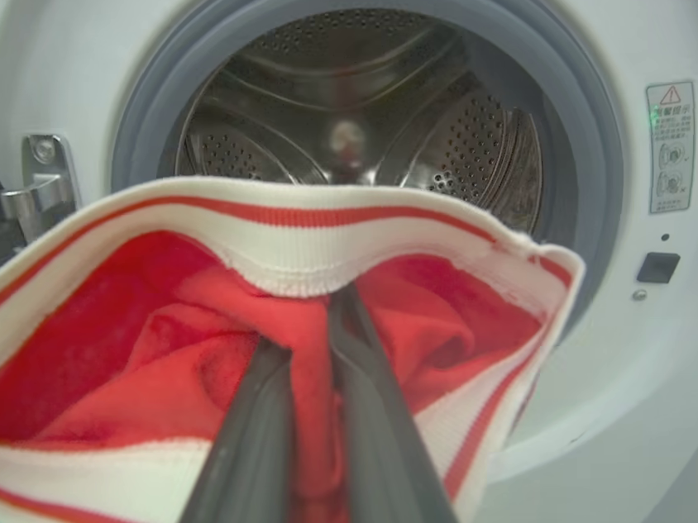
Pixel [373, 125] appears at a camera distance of 63.3 cm.
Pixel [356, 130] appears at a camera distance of 63.8 cm.
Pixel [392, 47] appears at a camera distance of 56.6 cm.
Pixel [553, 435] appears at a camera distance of 35.2 cm.
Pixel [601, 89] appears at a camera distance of 23.4 cm.
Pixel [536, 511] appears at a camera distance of 38.5 cm.
